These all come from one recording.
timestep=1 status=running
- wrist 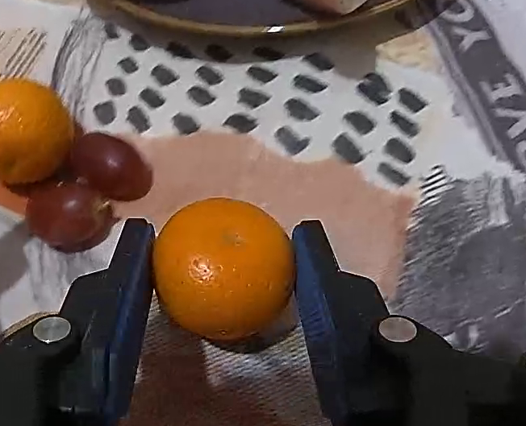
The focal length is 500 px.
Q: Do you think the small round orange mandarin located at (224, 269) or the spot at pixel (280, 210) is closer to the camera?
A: Should be the small round orange mandarin located at (224, 269).
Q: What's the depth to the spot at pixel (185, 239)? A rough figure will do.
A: Approximately 11 cm.
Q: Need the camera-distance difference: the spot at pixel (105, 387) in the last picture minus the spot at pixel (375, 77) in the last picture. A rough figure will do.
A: Looks like -9 cm.
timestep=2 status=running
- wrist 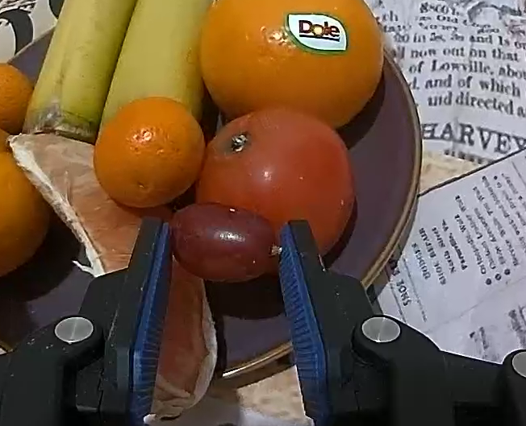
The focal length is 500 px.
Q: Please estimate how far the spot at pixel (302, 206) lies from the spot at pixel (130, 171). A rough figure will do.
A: Just about 5 cm.
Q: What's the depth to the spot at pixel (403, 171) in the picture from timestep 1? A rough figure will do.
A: I'd estimate 15 cm.
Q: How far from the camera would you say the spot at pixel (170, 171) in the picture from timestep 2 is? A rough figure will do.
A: About 14 cm from the camera.
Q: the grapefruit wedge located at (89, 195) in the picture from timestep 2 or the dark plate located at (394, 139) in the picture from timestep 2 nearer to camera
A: The grapefruit wedge, it seems.
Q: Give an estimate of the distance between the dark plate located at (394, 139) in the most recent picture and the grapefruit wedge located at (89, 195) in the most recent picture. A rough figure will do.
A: It comes to 11 cm.
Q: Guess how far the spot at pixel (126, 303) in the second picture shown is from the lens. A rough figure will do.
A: Estimated at 9 cm.
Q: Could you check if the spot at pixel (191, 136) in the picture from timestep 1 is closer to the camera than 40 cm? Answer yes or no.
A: yes
